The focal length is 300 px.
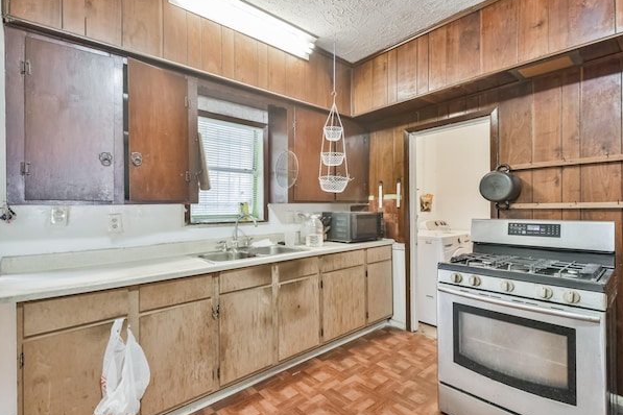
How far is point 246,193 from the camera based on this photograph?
2.89 meters

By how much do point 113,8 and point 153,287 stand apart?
1.63m

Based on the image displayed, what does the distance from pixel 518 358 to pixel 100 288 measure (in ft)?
7.12

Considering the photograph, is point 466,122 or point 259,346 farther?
point 466,122

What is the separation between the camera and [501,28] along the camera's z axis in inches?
83.5

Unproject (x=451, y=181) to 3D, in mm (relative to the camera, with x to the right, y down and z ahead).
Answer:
(1980, -362, 4300)

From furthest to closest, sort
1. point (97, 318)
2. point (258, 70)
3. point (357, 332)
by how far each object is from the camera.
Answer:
point (357, 332) > point (258, 70) > point (97, 318)

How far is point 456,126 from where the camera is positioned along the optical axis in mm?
2771

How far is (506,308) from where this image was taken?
163 centimetres

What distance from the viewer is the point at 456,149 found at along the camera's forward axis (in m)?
4.23

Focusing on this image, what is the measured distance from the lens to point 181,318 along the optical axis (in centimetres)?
178

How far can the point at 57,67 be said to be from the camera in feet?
5.22

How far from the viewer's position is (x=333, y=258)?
8.72ft

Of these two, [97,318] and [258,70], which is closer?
[97,318]

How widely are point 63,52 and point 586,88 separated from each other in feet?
10.5

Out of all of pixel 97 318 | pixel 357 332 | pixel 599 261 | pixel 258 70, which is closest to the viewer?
pixel 97 318

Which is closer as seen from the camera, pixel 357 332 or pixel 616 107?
pixel 616 107

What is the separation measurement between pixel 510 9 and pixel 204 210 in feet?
8.90

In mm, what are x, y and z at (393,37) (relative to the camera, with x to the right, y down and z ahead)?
(724, -1501, 2668)

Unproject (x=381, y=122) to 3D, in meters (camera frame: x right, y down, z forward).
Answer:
(0.77, -0.94, 3.36)

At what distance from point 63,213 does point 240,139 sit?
1.48 metres

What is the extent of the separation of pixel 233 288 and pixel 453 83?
225cm

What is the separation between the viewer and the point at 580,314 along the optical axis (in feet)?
4.63
